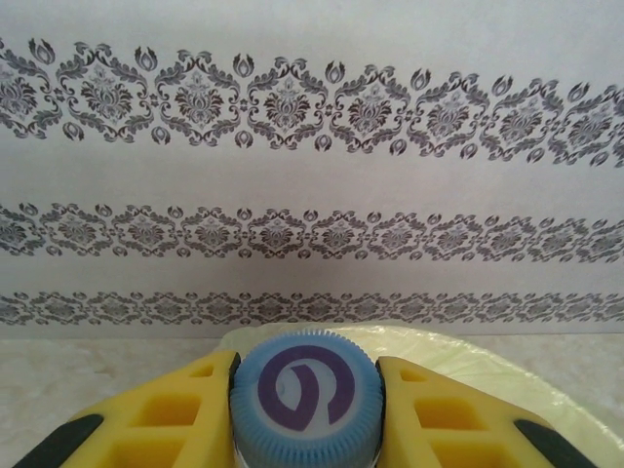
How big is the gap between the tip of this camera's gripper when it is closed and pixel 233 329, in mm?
419

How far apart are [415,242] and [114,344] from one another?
1.281ft

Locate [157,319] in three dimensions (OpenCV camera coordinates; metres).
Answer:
(-0.179, 0.099, 0.463)

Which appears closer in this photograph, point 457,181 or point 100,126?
point 100,126

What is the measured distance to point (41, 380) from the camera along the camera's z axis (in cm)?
44.7

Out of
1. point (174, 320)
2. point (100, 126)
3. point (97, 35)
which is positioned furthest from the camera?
point (174, 320)

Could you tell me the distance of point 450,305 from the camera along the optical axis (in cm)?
48.9

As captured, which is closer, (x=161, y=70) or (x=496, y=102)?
(x=161, y=70)

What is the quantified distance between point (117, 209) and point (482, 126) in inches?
11.97

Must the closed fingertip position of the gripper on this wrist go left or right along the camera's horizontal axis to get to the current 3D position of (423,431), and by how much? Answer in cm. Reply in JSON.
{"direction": "right", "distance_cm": 1.8}

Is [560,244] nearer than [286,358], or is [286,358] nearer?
[286,358]

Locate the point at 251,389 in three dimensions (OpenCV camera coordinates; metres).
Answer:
(-0.011, 0.031, 0.078)

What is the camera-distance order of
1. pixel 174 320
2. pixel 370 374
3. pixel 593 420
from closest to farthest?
pixel 370 374 < pixel 593 420 < pixel 174 320

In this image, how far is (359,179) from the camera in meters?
0.32

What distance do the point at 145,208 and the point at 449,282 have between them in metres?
0.34

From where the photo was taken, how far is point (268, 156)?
0.30m

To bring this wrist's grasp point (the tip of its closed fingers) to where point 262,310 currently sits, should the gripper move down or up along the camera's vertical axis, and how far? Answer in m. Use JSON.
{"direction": "down", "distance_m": 0.055}

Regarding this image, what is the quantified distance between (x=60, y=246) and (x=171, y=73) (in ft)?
0.70

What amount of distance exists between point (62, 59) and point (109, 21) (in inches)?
1.62

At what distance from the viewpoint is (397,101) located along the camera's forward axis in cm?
27.1

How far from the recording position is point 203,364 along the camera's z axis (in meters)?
0.08

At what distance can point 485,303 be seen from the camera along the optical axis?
1.617 ft

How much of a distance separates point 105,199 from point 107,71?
0.11m

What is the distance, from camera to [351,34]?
23.4cm

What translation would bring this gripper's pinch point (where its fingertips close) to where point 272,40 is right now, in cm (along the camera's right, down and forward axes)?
(-2.1, -15.5, 14.0)

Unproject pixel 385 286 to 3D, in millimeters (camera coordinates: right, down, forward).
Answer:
(93, 57, 446)

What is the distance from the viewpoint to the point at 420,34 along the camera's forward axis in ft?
0.78
